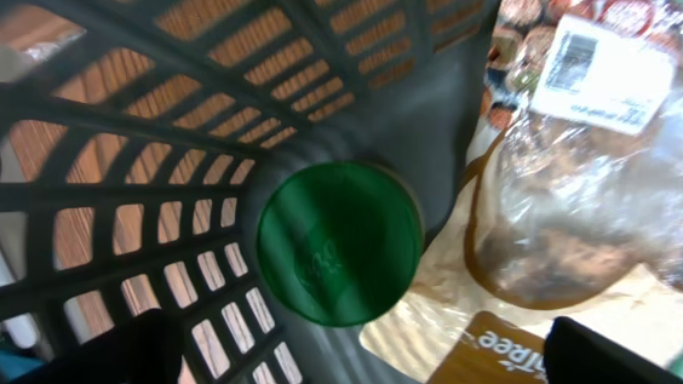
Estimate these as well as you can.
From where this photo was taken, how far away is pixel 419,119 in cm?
22.7 cm

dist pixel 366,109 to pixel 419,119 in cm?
3.1 cm

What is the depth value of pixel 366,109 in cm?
22.7 cm

